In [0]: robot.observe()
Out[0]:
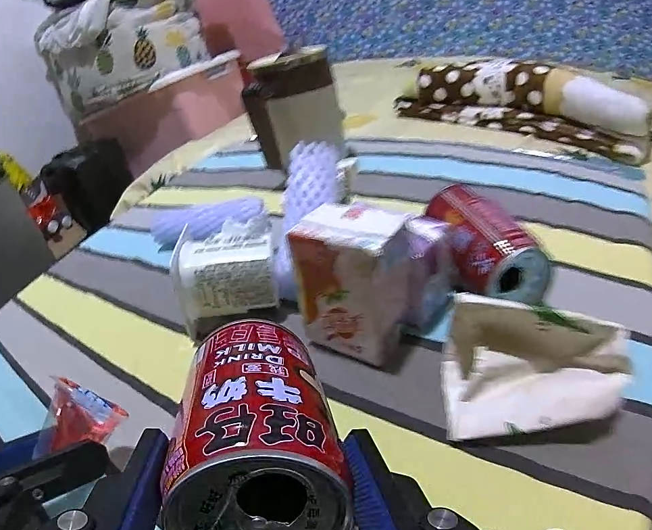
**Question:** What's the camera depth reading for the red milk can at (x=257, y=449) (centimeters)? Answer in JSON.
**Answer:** {"answer_cm": 8.3}

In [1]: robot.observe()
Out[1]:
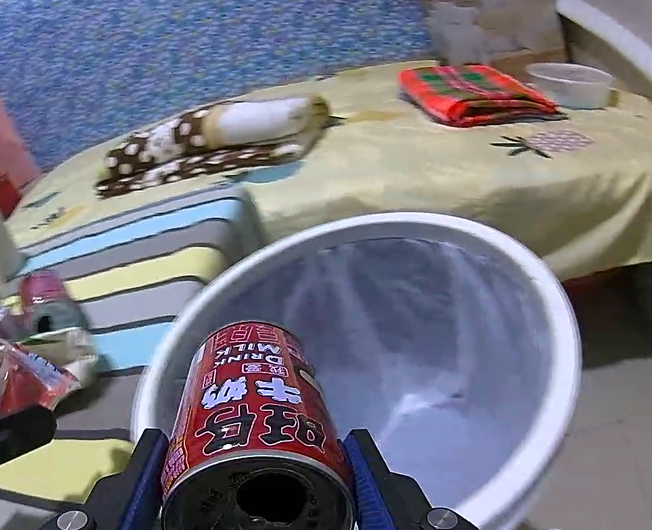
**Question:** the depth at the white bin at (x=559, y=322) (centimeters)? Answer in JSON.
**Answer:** {"answer_cm": 17.2}

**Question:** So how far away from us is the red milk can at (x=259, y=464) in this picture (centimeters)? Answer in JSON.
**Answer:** {"answer_cm": 8.4}

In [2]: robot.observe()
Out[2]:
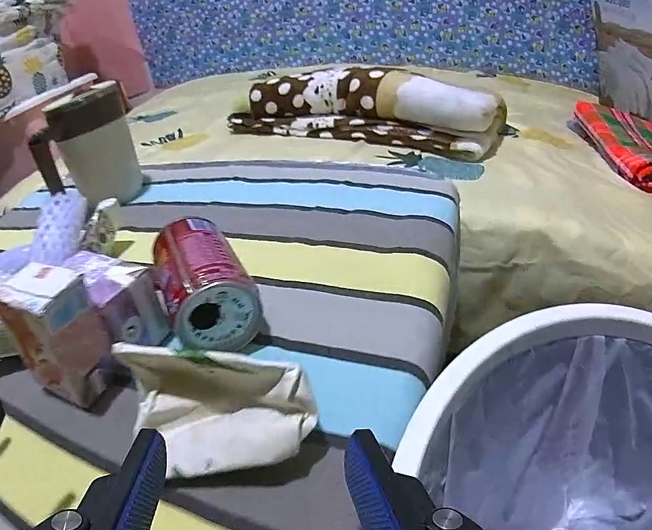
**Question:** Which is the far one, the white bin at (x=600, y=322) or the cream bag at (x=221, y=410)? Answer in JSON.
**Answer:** {"answer": "white bin"}

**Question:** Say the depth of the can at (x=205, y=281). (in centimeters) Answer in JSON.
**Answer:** {"answer_cm": 20.0}

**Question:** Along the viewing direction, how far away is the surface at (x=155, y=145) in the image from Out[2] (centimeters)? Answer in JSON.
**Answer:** {"answer_cm": 83.6}

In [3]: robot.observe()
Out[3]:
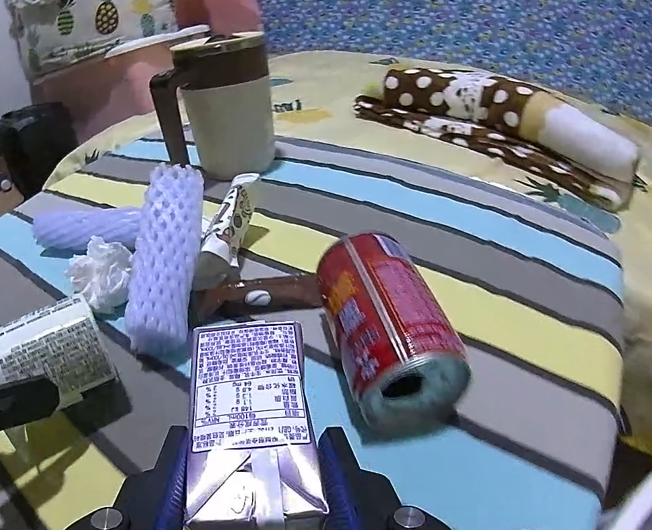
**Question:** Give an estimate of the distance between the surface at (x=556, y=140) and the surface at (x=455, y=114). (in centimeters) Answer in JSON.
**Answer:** {"answer_cm": 18.1}

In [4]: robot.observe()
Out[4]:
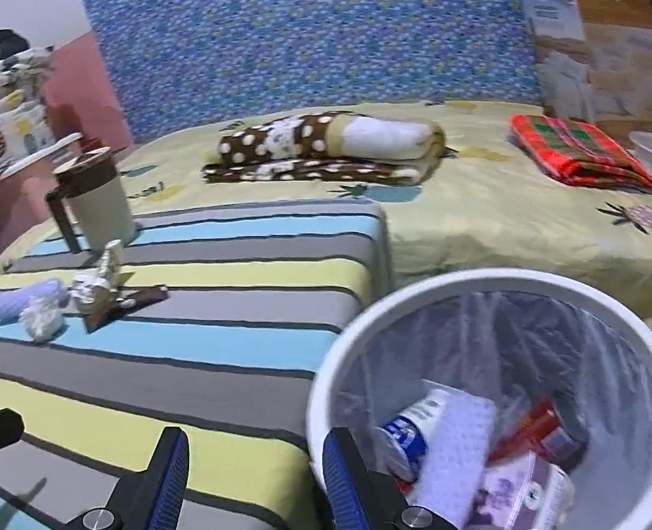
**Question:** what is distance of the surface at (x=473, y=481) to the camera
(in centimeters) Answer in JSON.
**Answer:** {"answer_cm": 22.0}

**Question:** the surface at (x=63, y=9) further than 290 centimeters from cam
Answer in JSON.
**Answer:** {"answer": false}

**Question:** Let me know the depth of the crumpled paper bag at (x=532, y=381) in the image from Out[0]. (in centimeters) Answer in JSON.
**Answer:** {"answer_cm": 17.0}

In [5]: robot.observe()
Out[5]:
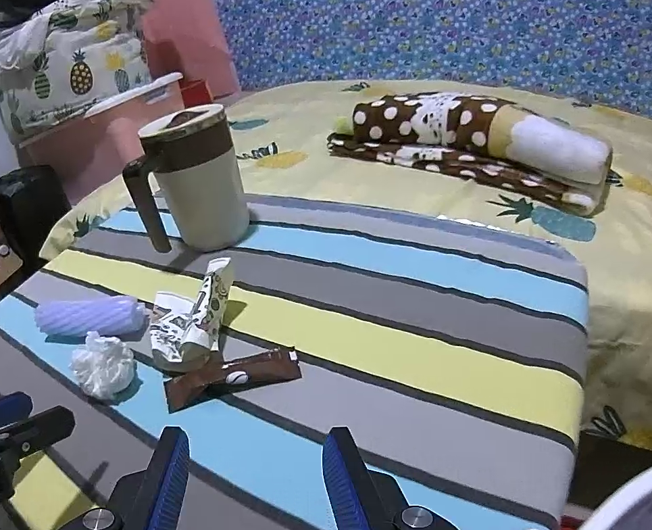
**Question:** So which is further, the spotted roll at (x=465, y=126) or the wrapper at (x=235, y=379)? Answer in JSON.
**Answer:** {"answer": "spotted roll"}

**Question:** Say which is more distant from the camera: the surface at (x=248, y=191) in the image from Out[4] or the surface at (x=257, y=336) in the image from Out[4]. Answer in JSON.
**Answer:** {"answer": "surface at (x=248, y=191) in the image from Out[4]"}

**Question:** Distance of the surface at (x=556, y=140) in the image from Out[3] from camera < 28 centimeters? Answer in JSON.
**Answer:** {"answer": false}

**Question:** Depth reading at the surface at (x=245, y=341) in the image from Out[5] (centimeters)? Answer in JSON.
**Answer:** {"answer_cm": 29.6}

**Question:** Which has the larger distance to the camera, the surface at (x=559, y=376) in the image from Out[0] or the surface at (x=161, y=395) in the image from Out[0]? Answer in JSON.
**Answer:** {"answer": "surface at (x=161, y=395) in the image from Out[0]"}

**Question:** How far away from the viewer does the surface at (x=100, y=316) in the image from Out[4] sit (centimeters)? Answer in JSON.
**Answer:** {"answer_cm": 36.0}

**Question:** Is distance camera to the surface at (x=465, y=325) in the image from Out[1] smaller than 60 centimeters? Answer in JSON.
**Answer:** {"answer": true}

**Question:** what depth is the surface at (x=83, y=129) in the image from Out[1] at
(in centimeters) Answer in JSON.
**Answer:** {"answer_cm": 139.8}

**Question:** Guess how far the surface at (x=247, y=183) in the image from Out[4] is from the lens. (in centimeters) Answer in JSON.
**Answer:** {"answer_cm": 89.5}

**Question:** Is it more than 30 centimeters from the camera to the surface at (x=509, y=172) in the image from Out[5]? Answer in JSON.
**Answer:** {"answer": true}

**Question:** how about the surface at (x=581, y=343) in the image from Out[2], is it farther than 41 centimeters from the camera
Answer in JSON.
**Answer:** {"answer": false}

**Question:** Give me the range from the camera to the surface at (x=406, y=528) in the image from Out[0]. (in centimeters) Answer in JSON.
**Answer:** {"answer_cm": 7.0}

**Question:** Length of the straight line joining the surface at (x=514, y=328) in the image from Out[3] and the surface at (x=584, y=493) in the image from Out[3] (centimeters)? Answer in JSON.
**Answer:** {"answer_cm": 10.4}

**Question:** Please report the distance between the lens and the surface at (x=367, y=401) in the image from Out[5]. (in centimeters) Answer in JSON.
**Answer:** {"answer_cm": 23.8}

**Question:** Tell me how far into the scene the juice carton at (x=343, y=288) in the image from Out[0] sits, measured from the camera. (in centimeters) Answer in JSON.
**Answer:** {"answer_cm": 20.3}

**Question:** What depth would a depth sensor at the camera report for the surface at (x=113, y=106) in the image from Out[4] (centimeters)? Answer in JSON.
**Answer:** {"answer_cm": 154.7}

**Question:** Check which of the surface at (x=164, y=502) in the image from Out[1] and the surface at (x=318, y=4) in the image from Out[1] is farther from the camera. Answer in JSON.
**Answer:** {"answer": "surface at (x=318, y=4) in the image from Out[1]"}

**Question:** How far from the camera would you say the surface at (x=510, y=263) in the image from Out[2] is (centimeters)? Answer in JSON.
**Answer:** {"answer_cm": 47.8}

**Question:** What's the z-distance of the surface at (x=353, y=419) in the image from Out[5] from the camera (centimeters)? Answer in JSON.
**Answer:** {"answer_cm": 22.9}

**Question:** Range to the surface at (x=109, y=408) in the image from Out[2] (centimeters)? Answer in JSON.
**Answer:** {"answer_cm": 19.3}

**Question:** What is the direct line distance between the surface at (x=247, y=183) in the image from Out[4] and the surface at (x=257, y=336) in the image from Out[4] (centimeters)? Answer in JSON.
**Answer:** {"answer_cm": 63.6}

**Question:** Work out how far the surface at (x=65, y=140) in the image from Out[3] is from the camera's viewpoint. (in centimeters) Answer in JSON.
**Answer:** {"answer_cm": 101.8}

